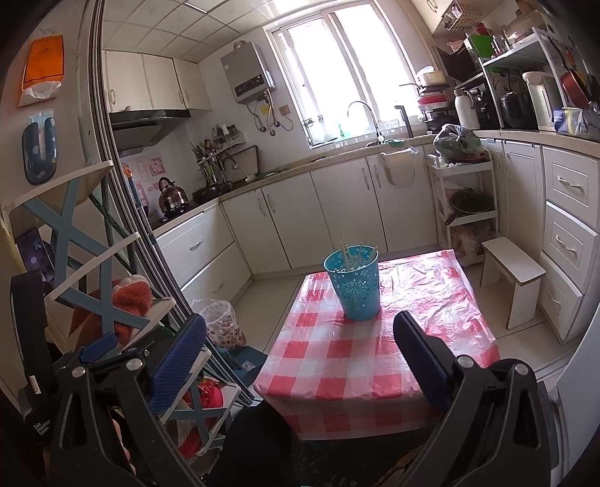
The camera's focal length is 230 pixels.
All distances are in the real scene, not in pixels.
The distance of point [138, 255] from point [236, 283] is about 120.9 cm.
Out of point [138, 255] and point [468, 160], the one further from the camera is point [468, 160].
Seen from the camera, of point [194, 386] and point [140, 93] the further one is point [140, 93].
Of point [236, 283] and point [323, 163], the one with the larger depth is point [236, 283].
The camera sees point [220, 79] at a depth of 170.8 cm.
